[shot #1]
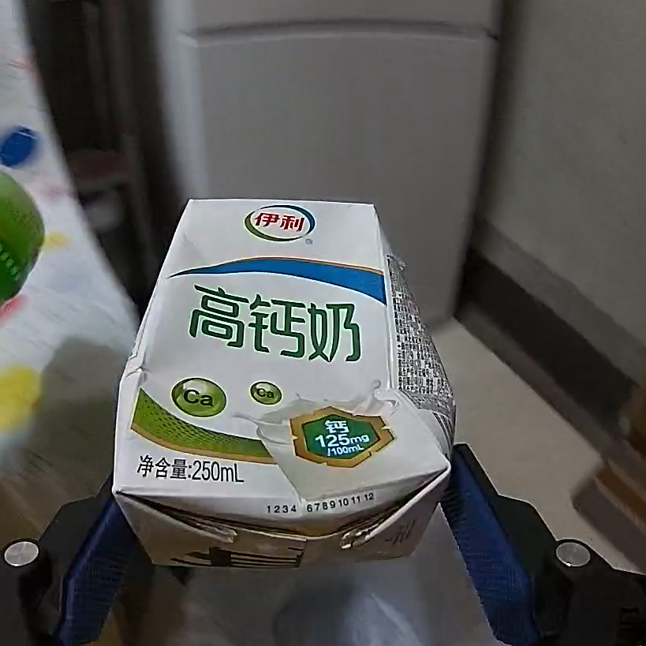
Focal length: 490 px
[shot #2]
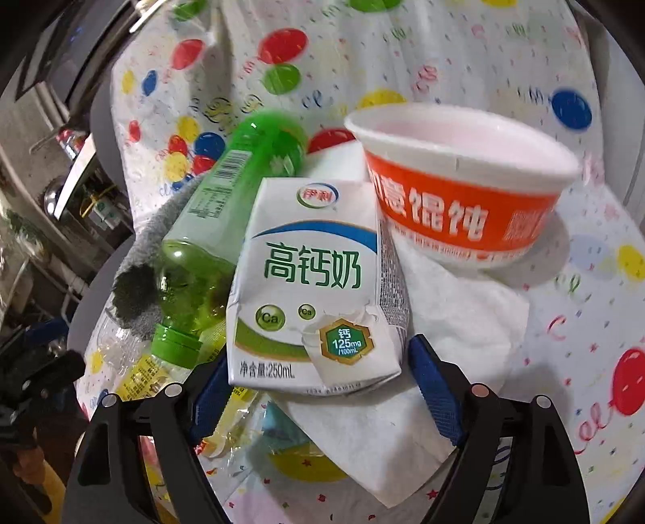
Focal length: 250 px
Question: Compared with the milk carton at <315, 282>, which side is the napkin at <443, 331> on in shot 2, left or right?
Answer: right

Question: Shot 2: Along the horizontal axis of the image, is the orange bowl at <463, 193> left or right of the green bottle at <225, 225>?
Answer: right

